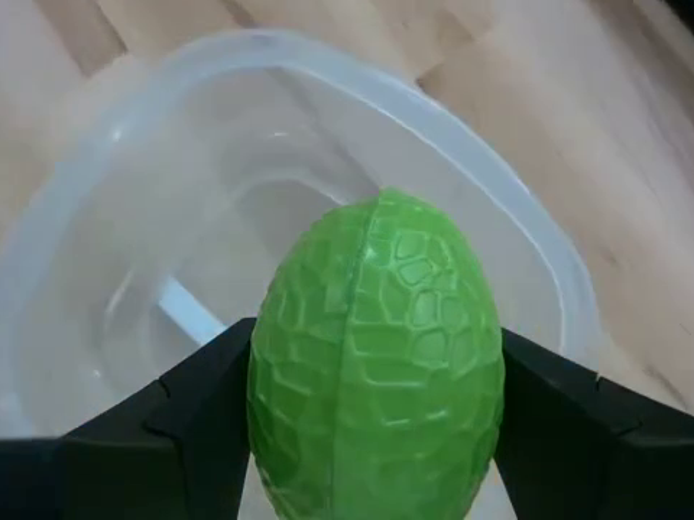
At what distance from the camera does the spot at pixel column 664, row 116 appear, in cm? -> 18.9cm
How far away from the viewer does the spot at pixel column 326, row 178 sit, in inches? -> 7.4in
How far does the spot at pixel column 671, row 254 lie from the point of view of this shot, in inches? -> 7.3in
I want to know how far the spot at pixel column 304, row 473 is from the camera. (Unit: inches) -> 3.0in
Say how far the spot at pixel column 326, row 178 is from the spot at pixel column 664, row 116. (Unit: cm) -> 13.6cm
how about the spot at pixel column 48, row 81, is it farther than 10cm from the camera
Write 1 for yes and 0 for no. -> 1
